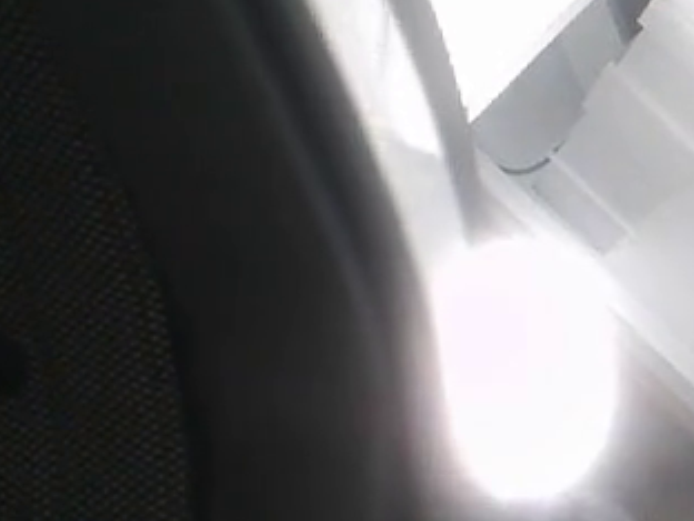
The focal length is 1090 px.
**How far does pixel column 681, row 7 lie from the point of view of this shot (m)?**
3.61 metres

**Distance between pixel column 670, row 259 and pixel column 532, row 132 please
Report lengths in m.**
0.91 metres

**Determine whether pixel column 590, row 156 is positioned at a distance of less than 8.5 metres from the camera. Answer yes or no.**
yes

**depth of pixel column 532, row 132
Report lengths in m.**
5.10 metres

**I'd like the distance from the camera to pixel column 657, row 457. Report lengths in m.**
4.97 metres

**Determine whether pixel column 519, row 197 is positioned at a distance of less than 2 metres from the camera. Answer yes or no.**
no

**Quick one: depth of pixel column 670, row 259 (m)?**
5.17 metres

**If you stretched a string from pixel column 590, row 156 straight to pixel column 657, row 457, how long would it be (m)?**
1.43 metres

